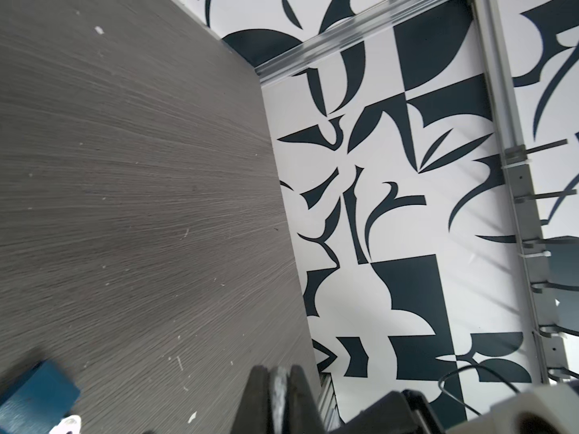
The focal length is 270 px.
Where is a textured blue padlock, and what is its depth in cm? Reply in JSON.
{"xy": [34, 405], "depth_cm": 16.8}
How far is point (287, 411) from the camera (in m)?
0.074
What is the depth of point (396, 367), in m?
0.627
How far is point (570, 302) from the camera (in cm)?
48.8
